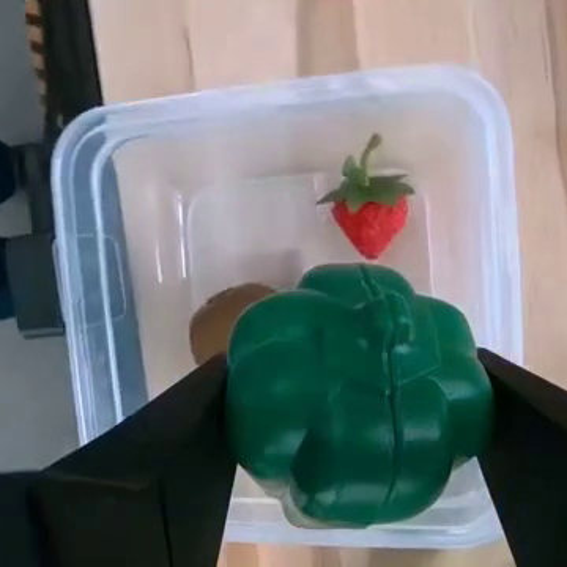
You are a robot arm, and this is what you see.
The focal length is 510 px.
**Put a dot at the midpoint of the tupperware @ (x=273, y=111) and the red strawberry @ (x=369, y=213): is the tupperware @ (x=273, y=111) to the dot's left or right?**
Left.

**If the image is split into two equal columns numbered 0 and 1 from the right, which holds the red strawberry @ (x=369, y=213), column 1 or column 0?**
Column 0.

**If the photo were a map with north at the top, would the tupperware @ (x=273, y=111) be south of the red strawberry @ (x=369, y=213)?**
No.

